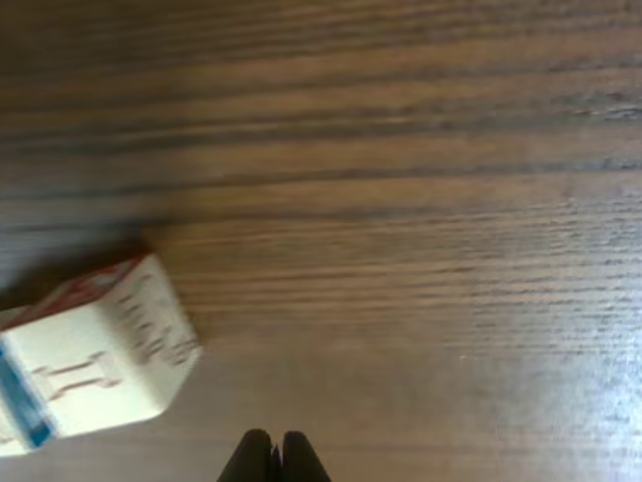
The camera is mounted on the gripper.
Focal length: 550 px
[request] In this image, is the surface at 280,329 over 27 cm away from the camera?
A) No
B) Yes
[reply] A
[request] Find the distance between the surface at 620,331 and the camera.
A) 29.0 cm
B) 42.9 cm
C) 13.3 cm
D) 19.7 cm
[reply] C
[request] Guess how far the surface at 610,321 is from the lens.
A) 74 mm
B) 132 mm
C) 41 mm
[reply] B
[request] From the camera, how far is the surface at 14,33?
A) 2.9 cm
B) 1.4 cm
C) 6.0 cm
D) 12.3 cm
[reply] D
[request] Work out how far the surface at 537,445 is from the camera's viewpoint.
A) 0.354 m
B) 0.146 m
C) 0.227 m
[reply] B
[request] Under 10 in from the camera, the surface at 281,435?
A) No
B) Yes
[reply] B
